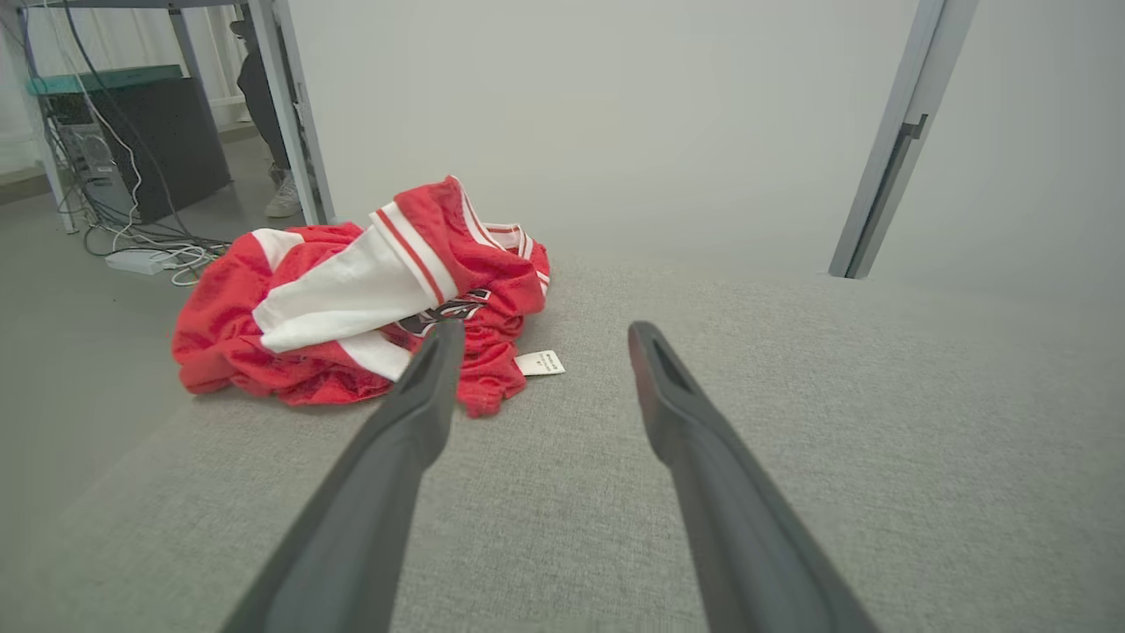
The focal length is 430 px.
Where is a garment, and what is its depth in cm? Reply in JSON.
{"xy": [314, 309], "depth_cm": 25.8}
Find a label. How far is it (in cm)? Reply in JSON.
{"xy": [537, 363], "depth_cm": 30.4}
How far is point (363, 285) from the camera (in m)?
0.245
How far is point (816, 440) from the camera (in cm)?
24.7
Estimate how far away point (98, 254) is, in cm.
138.3
